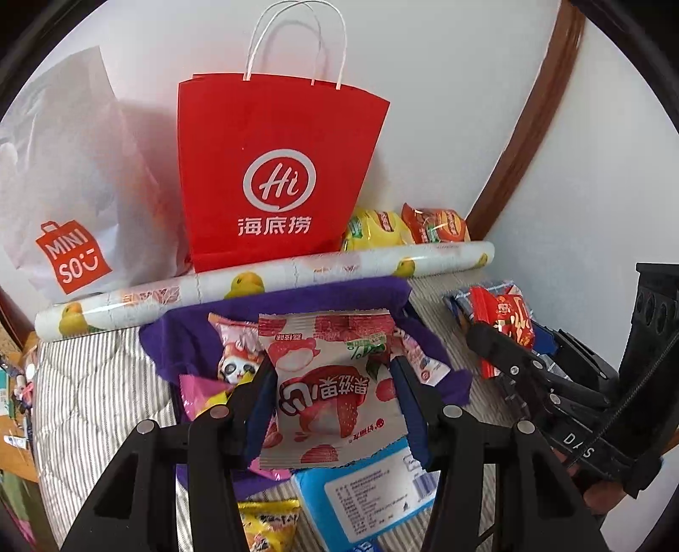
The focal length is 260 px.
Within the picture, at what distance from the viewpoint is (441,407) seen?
0.259 feet

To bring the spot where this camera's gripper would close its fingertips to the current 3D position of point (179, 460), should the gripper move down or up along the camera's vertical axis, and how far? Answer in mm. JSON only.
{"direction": "down", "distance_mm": 19}

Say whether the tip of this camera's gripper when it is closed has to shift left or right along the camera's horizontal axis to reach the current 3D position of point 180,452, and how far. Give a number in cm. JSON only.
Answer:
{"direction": "left", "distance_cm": 4.9}

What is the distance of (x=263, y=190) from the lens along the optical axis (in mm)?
276

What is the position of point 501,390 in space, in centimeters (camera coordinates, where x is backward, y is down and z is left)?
(-34.2, 15.7, -27.4)

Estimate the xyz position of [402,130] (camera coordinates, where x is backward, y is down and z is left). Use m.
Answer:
(-0.394, -0.298, -0.123)

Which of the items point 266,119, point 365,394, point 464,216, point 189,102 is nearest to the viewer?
point 365,394

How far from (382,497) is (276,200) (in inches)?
13.09

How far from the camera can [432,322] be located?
0.412 m

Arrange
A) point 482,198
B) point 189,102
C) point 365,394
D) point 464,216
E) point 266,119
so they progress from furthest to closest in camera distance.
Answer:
point 464,216
point 482,198
point 266,119
point 189,102
point 365,394

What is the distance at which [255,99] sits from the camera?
0.611 feet

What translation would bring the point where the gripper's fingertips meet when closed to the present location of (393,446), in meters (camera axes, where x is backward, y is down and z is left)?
(-0.078, 0.106, -0.055)

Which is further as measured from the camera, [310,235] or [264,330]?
[310,235]

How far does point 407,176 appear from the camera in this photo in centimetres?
48.7

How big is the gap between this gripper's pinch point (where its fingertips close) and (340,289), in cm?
23.5

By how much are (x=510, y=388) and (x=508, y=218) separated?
1.589 ft

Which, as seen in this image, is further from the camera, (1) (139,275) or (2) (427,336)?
(2) (427,336)

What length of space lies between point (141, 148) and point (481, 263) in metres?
0.675

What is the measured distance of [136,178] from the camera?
207 millimetres

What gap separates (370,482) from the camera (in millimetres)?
183

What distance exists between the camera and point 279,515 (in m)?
0.184

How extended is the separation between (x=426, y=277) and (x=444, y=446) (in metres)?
0.451

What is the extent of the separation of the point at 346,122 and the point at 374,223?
23.0 cm

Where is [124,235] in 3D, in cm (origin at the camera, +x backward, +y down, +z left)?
(-21.2, -6.5, 22.9)

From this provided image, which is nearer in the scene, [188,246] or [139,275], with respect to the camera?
[139,275]

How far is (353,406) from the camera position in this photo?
10.5 centimetres

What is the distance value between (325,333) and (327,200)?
252mm
